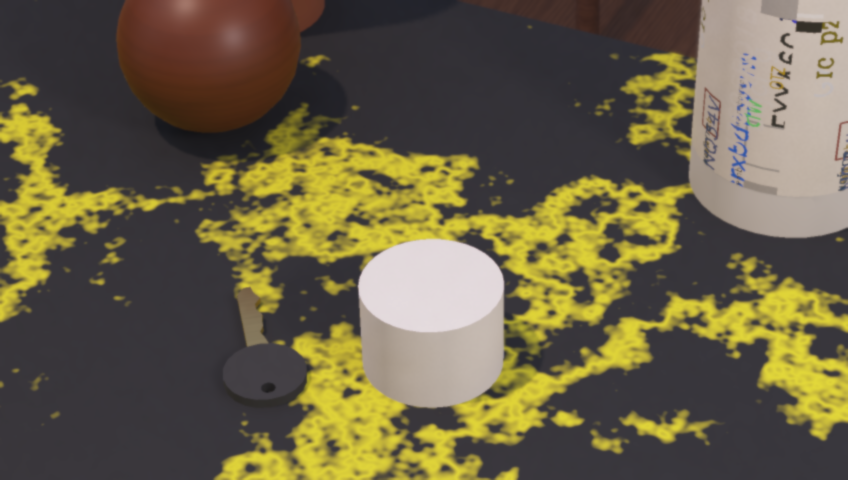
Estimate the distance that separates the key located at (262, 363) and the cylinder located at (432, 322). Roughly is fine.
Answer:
0.05 m
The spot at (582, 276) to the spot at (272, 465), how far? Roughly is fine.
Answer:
0.11 m
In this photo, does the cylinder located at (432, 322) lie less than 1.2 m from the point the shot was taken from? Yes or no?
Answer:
Yes
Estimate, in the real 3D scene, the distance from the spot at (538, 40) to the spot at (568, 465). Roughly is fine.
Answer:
0.20 m
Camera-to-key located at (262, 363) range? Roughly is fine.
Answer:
0.54 m
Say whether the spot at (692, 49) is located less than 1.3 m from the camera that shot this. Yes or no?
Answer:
No
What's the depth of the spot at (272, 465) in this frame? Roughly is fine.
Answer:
0.51 m
